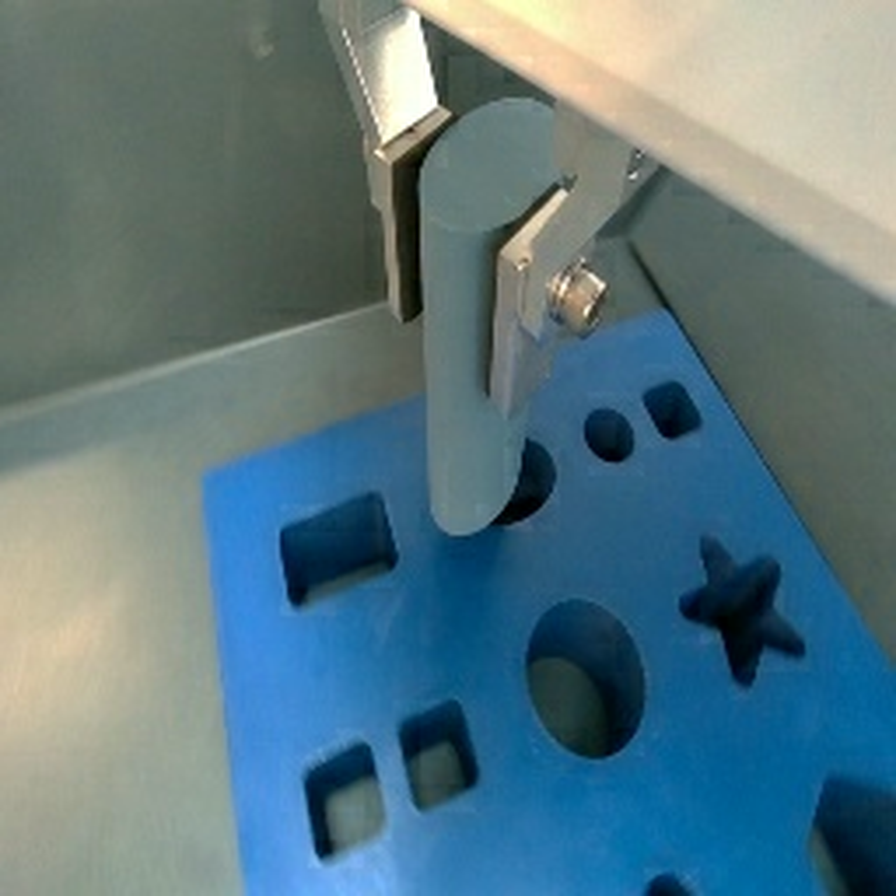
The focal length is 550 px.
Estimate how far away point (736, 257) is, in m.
0.306
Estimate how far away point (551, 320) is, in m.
0.116
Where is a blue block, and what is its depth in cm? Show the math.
Location: (358, 638)
Opposite edges: (223, 651), (843, 593)
Size in pixels = √((843 − 223)² + (651 − 593)²) = 623 px
True size ≈ 23.4 cm
Distance = focal length × true size / size in pixels = 550 × 23.4 / 623 = 20.7 cm
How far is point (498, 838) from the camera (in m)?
0.170
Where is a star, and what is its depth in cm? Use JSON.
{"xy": [740, 603], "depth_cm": 22.8}
